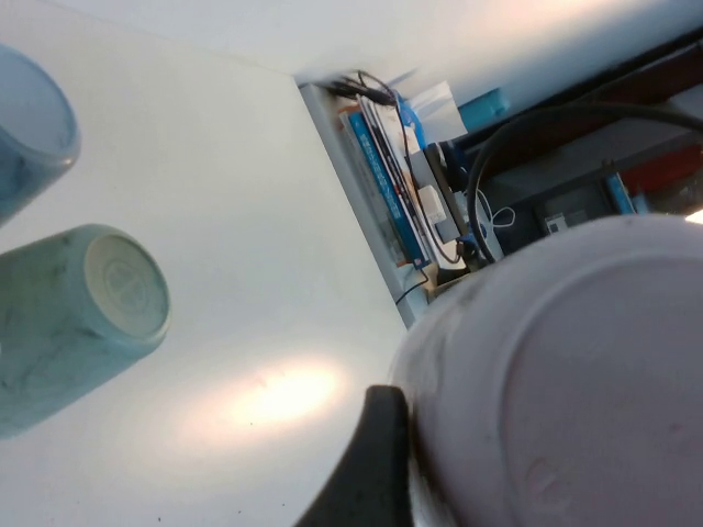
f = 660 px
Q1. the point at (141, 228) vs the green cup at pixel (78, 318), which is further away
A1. Of the point at (141, 228) and the green cup at pixel (78, 318), the camera is farther from the point at (141, 228).

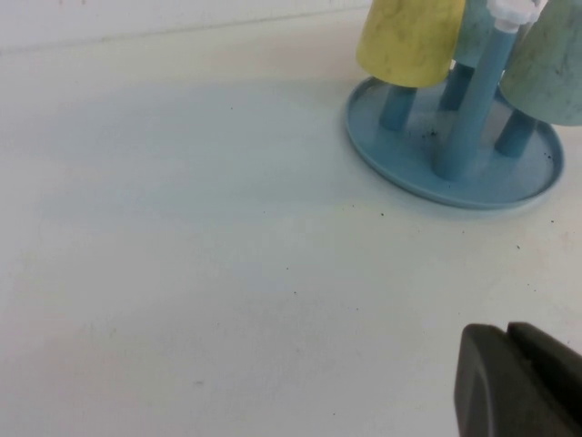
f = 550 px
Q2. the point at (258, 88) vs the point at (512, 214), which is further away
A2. Of the point at (258, 88) and the point at (512, 214), the camera is farther from the point at (258, 88).

